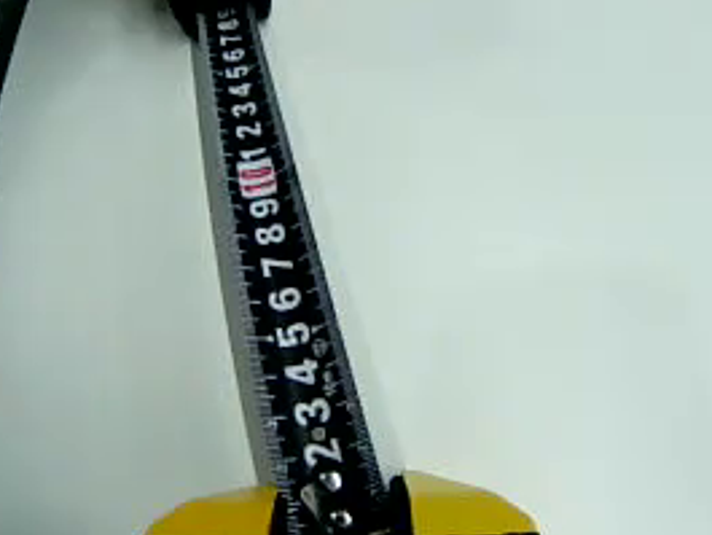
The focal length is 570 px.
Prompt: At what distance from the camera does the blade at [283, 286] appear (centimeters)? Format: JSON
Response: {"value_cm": 14.9}

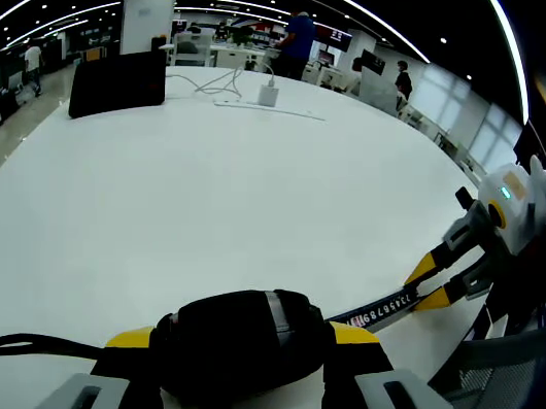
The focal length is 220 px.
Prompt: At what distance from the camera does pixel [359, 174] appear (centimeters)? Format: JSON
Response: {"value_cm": 37.5}

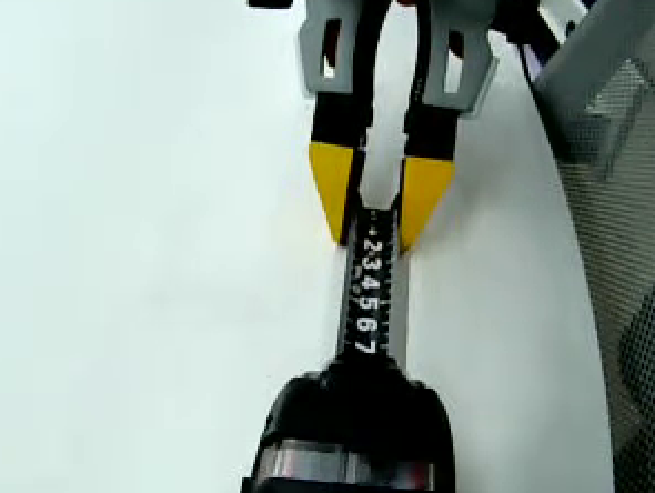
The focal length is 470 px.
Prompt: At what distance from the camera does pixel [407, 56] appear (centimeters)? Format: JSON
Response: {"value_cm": 34.7}

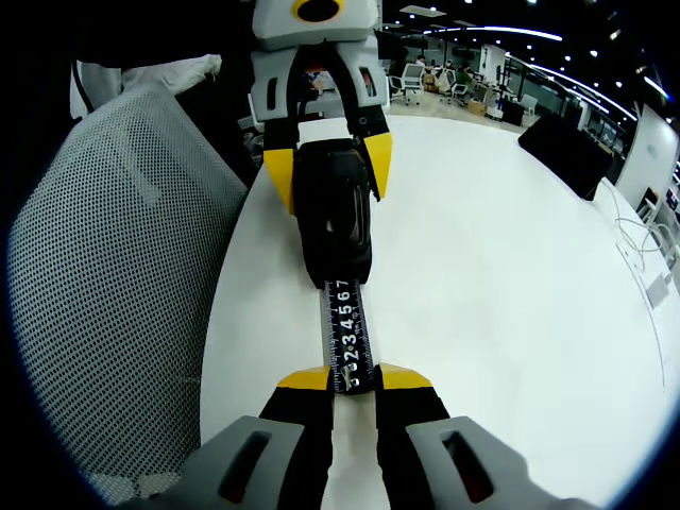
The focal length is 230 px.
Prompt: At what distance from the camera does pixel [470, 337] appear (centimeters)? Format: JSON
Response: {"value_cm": 13.0}

